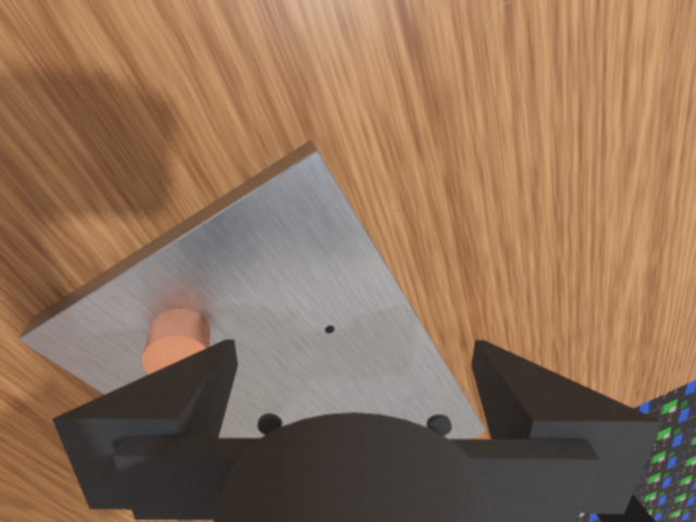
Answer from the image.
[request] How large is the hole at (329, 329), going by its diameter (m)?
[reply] 0.005 metres
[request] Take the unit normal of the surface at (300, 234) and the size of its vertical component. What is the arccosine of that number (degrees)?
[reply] 0 deg
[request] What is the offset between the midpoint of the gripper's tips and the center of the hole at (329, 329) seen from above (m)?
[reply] 0.020 metres
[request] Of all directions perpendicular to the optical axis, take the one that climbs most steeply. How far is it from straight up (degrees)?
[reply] 56 deg
